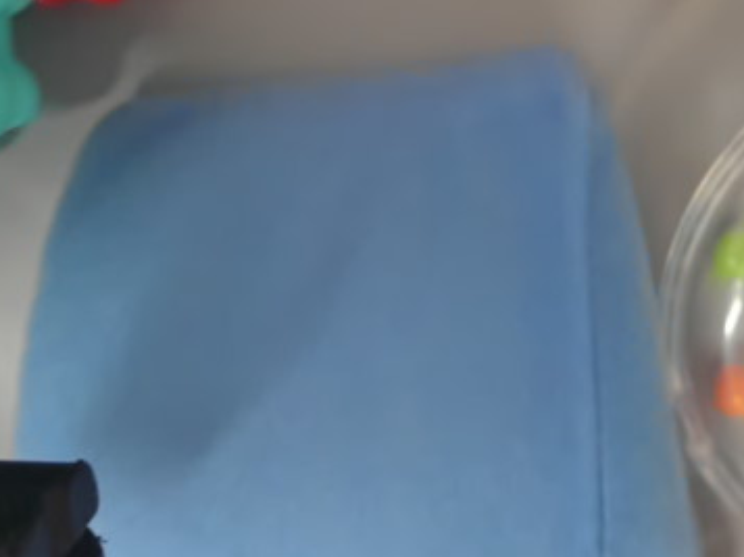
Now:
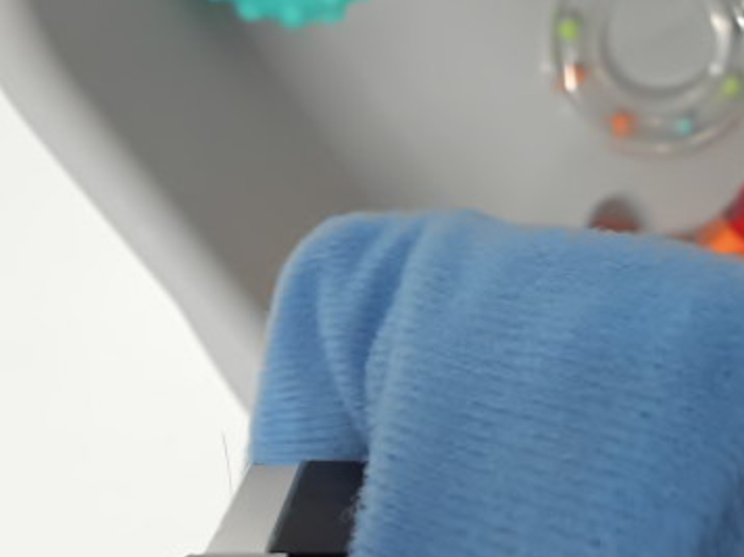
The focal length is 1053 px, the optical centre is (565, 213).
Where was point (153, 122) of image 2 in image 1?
out of view
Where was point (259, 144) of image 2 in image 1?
out of view
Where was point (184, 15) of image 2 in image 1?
out of view
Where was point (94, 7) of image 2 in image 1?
out of view
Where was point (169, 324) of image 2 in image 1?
out of view
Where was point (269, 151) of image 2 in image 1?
out of view
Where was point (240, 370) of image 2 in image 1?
out of view
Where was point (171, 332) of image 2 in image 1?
out of view
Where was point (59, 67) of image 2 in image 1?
out of view
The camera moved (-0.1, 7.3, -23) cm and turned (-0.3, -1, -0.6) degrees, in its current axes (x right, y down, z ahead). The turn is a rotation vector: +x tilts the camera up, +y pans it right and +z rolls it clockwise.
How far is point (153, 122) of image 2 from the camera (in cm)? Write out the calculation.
Same point in image 1: out of view, so can't triangulate
Depth ≈ 30.3 cm
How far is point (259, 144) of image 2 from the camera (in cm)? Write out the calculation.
Same point in image 1: out of view, so can't triangulate
Depth ≈ 34.6 cm
